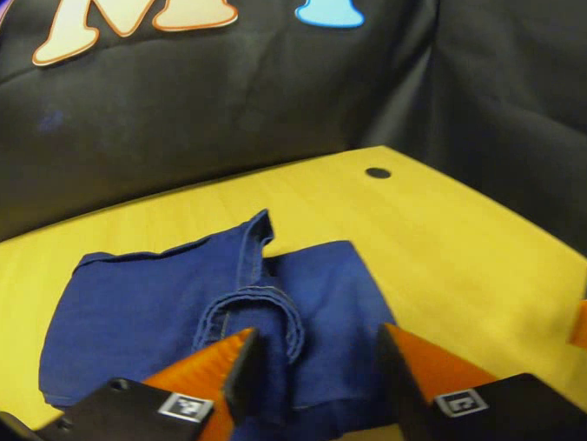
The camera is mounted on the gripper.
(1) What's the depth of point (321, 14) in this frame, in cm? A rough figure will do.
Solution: 32 centimeters.
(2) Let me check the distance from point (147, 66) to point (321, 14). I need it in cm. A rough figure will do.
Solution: approx 28 centimeters
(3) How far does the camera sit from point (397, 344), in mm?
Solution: About 103 millimeters.
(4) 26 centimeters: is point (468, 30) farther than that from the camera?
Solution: Yes
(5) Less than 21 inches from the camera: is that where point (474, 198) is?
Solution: Yes
